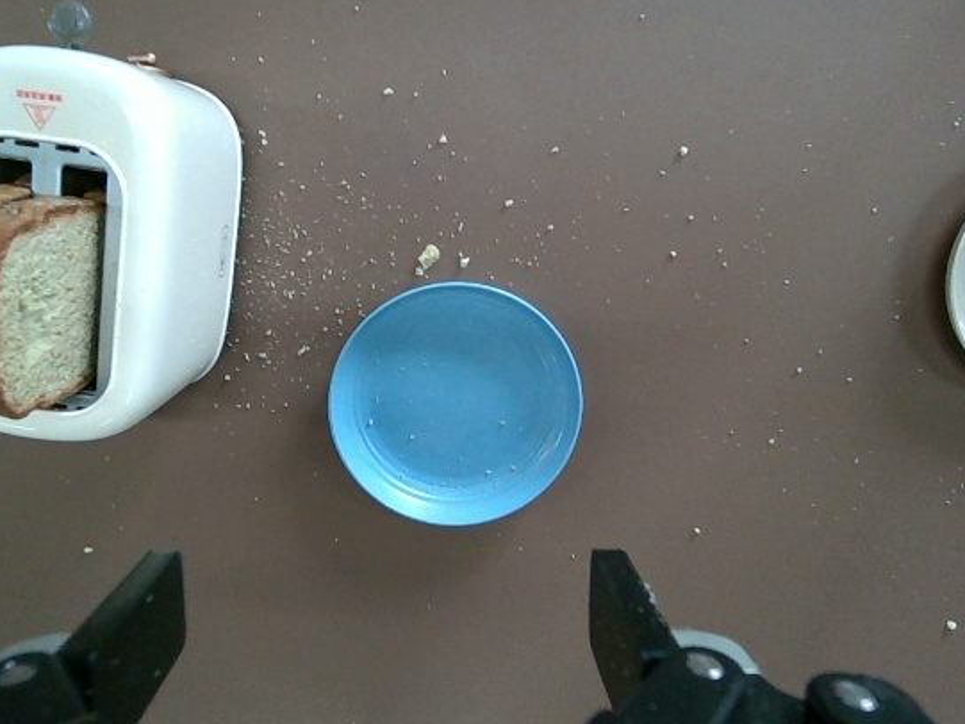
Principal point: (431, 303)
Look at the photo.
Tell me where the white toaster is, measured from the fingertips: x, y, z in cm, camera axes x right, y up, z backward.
(-17.6, 15.9, -20.3)
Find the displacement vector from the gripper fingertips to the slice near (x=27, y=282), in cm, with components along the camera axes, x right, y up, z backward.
(-18.6, 7.3, -16.9)
